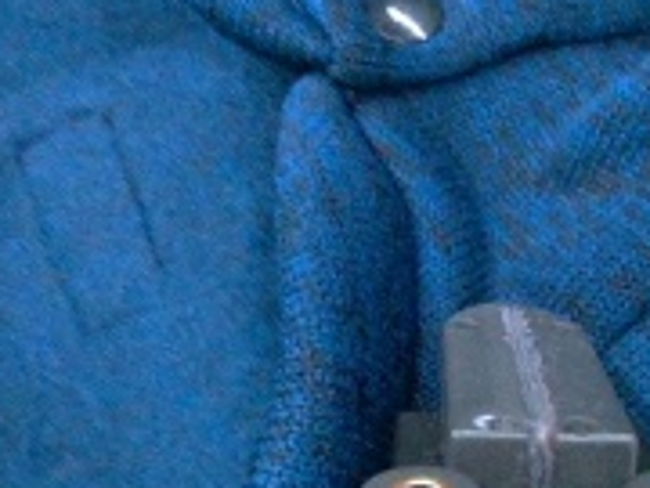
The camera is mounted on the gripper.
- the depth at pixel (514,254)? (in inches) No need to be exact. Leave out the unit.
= 5
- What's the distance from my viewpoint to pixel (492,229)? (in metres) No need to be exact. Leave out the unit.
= 0.12
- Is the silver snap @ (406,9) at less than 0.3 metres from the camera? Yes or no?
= yes
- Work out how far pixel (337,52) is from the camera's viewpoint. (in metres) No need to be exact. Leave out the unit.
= 0.14
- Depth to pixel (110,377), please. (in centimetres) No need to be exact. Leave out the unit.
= 12
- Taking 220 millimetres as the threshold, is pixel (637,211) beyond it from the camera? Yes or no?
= no
